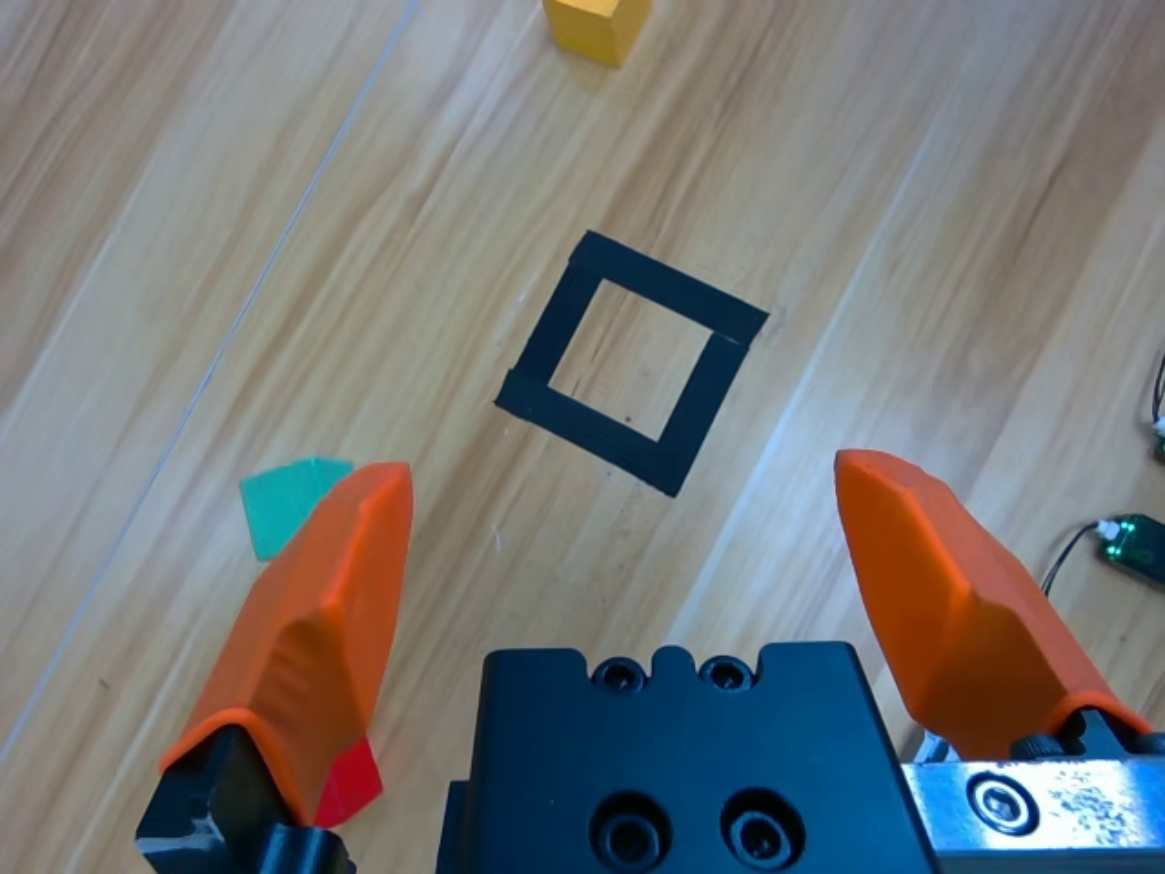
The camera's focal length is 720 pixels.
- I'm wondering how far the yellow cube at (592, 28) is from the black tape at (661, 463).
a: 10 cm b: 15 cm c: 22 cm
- c: 22 cm
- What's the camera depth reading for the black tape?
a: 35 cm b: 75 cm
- a: 35 cm
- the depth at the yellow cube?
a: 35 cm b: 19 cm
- a: 35 cm
